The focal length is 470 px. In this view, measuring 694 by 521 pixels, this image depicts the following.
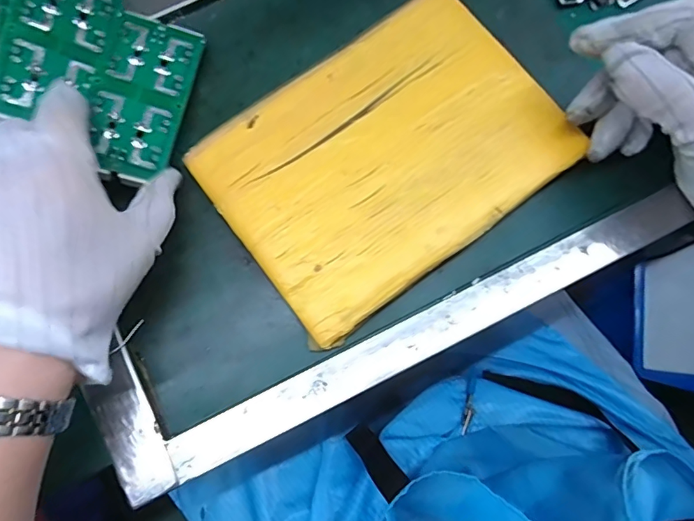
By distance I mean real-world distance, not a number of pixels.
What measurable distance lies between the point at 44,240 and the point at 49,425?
7.7 cm

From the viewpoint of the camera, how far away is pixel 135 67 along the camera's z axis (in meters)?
0.29

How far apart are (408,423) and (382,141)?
0.29 m

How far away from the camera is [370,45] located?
29.9 centimetres

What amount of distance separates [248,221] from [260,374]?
8.6 cm

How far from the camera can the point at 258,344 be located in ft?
0.86

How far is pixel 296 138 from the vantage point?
0.926ft

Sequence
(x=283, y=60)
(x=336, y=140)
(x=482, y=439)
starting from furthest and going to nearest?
(x=482, y=439) > (x=283, y=60) > (x=336, y=140)

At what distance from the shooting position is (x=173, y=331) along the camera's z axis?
0.867 ft

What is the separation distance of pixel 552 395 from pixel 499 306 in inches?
8.98

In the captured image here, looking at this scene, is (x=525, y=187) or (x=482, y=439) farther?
(x=482, y=439)

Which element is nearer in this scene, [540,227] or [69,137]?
[69,137]

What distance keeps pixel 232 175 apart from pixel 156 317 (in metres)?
0.09

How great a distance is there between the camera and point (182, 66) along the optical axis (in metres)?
0.30

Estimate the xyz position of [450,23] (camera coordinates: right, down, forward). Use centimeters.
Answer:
(6.2, -14.4, 30.9)

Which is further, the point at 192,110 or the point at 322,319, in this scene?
the point at 192,110

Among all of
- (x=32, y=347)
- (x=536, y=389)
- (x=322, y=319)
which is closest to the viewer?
(x=32, y=347)

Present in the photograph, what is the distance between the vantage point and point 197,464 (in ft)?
0.79

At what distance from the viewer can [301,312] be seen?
0.26 meters

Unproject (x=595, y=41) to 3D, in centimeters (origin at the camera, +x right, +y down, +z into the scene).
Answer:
(12.4, -10.8, 25.6)

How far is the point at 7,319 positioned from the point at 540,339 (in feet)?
1.52

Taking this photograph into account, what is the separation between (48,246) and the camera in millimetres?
191

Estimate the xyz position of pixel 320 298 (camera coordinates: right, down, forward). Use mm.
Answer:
(-15, 22, 260)
